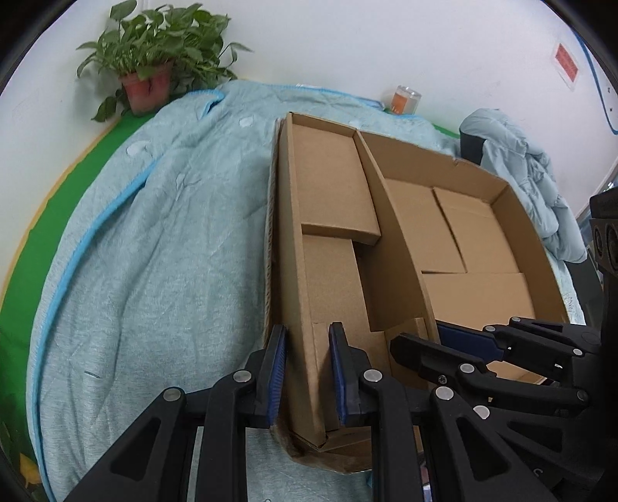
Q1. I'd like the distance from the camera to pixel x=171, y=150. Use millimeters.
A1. The depth is 282mm.

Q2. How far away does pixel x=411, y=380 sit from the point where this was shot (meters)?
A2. Roughly 0.118m from the viewpoint.

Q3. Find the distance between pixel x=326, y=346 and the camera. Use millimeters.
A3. Close to 105mm.

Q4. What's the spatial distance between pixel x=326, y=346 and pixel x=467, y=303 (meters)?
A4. Just about 0.245m.

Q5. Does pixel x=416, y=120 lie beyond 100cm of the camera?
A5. No.

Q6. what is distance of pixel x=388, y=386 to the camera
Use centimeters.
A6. The camera is 6.8cm from pixel x=388, y=386.

